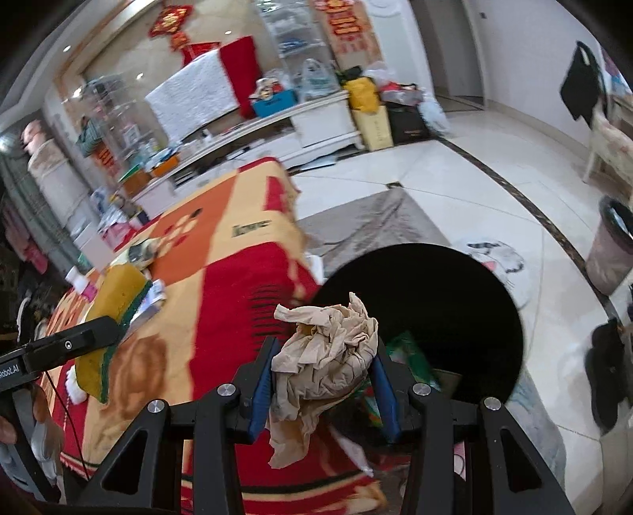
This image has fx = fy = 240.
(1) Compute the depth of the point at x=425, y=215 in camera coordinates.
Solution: About 38.5 in.
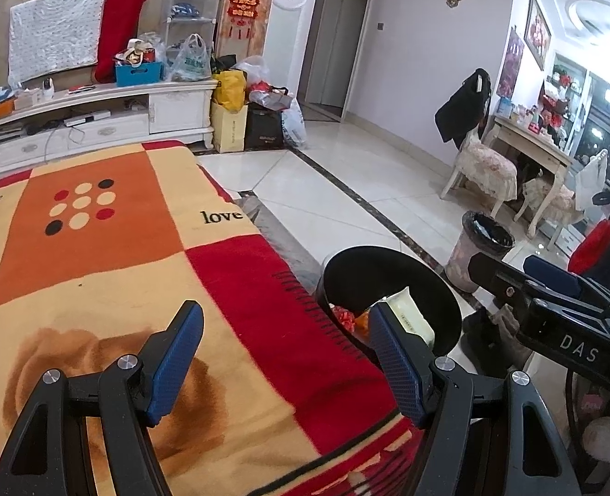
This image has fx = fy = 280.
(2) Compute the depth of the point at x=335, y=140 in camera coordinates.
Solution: About 98.9 in.
